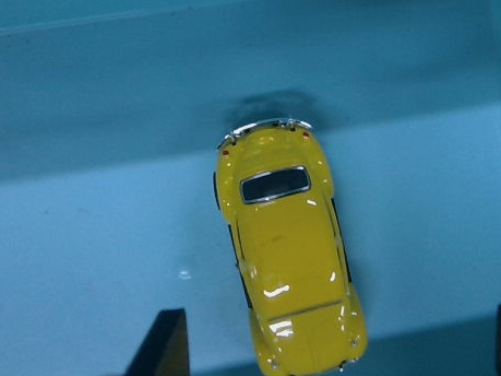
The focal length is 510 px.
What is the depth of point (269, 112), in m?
0.220
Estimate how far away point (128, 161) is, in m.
0.216
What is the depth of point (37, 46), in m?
0.209
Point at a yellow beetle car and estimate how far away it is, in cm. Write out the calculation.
Pixel: (273, 183)
Edges: (258, 123), (316, 374)
Size in the image = √((316 − 258)² + (374 − 123)²) = 258 px
Real size ≈ 10.4 cm
Depth = focal length × real size ÷ size in the image = 510 × 10.4 ÷ 258 = 20.6 cm
